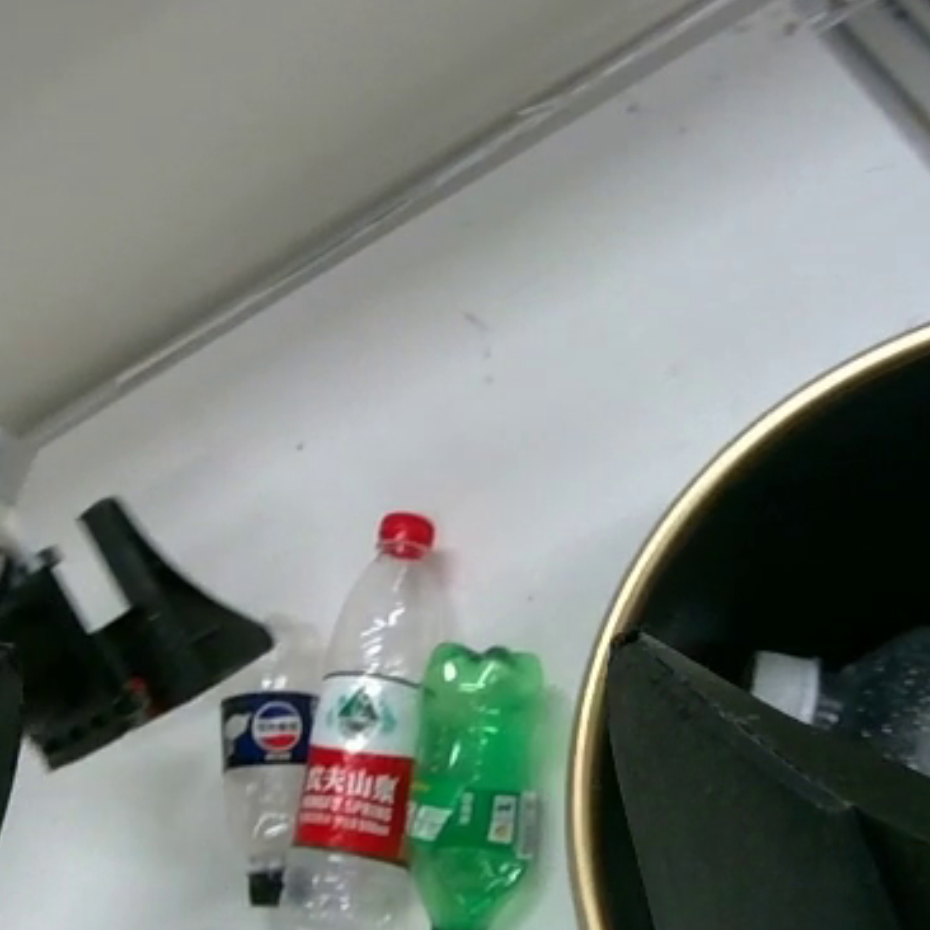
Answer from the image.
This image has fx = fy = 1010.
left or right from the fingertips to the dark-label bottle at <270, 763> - Left.
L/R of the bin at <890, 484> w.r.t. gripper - Right.
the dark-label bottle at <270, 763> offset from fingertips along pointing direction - 168 millimeters.
